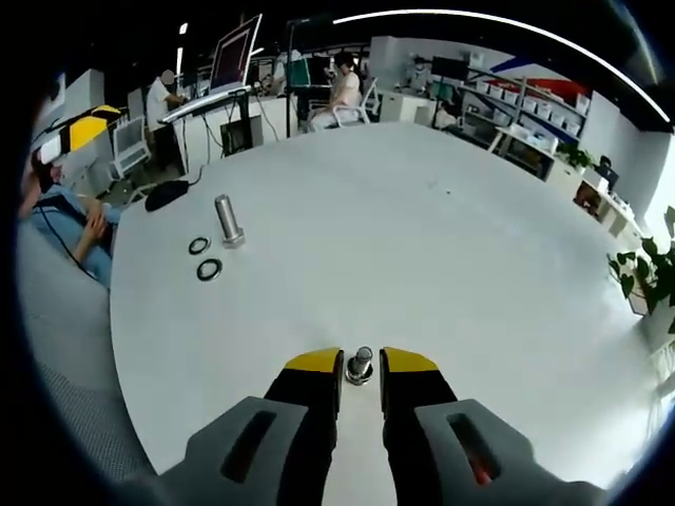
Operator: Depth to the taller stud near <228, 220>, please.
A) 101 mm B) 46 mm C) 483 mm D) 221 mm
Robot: D
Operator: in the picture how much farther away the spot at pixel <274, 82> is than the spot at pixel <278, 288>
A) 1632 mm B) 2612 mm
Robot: A
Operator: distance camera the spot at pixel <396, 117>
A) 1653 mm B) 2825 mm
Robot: B
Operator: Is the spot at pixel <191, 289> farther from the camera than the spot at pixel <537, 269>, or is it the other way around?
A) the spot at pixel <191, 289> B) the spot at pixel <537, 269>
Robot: B
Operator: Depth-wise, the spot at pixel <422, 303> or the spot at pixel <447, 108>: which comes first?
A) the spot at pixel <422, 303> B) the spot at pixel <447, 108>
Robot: A
